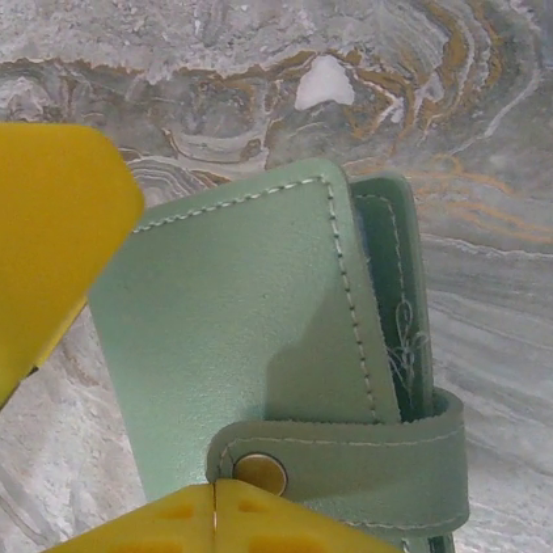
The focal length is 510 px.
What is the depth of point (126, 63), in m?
0.227
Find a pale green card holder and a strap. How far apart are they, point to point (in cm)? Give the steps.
Pale green card holder: at (261, 313), depth ≈ 9.2 cm
Strap: at (388, 475), depth ≈ 8.5 cm
Offset across the image ≈ 3.4 cm
Depth offset = 9.2 − 8.5 = 0.7 cm
Straight-line distance = √(offset across the image² + depth offset²) = √(3.4² + 0.7²) = 3.5 cm
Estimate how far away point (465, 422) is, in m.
0.153
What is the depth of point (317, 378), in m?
0.090
